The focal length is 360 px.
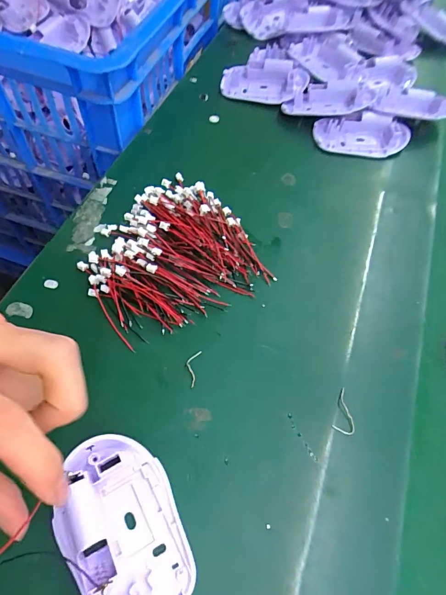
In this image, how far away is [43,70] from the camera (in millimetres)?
320

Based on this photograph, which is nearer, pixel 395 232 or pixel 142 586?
pixel 142 586

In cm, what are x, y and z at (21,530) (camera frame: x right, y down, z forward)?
(-9.1, 10.5, 16.5)

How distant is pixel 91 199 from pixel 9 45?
0.14 metres

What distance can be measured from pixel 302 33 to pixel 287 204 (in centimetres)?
24.9

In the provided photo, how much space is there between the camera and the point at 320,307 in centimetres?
28.7

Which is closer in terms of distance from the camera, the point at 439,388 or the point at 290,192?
the point at 439,388

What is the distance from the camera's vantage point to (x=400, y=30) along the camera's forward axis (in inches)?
17.66

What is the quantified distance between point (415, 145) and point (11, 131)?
0.45 meters

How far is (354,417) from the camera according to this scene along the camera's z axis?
0.24m

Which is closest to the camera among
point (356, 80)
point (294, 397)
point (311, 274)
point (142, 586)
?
point (142, 586)

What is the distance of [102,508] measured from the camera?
20.7cm

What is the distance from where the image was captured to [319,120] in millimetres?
382

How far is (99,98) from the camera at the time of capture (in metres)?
0.34

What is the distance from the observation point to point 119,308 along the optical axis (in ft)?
0.89

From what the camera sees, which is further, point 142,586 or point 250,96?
point 250,96

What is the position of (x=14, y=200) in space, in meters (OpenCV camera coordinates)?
(-0.304, -0.142, 0.531)

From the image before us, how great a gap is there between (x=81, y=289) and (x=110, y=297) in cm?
2.5

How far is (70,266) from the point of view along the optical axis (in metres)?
0.29

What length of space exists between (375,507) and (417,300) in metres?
0.16

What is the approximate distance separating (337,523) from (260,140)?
1.154 ft

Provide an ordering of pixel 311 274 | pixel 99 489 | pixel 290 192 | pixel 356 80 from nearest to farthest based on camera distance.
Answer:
pixel 99 489 < pixel 311 274 < pixel 290 192 < pixel 356 80

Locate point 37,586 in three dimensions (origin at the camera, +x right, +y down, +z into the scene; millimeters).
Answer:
(-98, 153, 192)
